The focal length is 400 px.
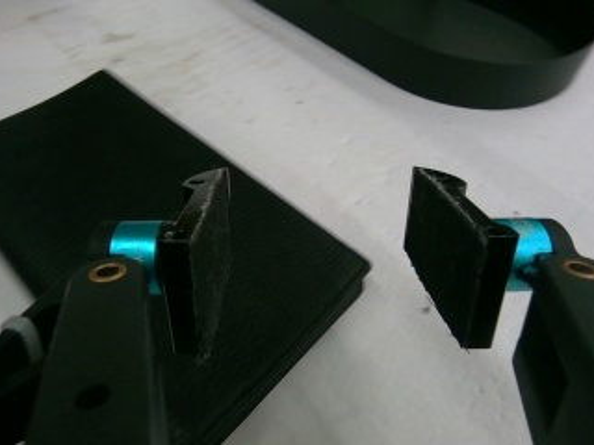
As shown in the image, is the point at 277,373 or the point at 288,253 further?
the point at 288,253

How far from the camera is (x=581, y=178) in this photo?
204 millimetres

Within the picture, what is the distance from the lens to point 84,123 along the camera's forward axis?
7.72 inches

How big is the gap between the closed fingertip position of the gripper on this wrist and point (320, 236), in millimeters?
44

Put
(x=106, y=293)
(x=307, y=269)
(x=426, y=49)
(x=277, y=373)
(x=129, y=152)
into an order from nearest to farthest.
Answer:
(x=106, y=293) < (x=277, y=373) < (x=307, y=269) < (x=129, y=152) < (x=426, y=49)

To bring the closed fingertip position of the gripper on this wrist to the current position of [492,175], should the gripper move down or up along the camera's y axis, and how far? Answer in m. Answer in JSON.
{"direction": "up", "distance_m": 0.030}

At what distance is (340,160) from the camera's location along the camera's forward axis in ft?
0.682

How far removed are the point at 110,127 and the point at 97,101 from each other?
0.97 inches

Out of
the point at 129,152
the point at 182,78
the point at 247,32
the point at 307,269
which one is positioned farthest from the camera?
the point at 247,32

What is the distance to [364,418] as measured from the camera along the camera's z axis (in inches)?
5.26

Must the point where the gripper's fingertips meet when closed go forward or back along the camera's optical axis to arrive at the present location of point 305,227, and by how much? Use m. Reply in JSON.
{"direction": "forward", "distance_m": 0.047}

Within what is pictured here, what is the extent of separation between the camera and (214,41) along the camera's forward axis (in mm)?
277

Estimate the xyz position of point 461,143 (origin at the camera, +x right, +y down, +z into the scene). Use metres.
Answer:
(0.088, -0.042, 0.218)

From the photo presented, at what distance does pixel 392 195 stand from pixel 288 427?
0.369ft

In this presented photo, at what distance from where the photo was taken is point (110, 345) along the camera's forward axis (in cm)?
5.8

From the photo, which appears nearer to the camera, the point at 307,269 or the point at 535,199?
the point at 307,269

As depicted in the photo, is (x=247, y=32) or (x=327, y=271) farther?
(x=247, y=32)

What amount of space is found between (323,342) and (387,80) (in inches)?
6.81

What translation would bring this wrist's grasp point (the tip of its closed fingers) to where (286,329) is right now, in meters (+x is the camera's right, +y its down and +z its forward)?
(-0.010, 0.029, 0.021)

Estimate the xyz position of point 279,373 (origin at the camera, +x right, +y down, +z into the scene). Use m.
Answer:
(-0.006, 0.048, 0.129)

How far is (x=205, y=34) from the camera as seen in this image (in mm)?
283

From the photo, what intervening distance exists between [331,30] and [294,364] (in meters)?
0.216

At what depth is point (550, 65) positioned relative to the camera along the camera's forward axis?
0.217 meters

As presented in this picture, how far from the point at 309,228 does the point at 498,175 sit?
11.0 cm

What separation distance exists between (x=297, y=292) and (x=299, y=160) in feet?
0.282

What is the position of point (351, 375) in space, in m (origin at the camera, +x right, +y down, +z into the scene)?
(0.019, 0.054, 0.142)

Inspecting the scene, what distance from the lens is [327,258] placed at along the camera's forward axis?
0.493 ft
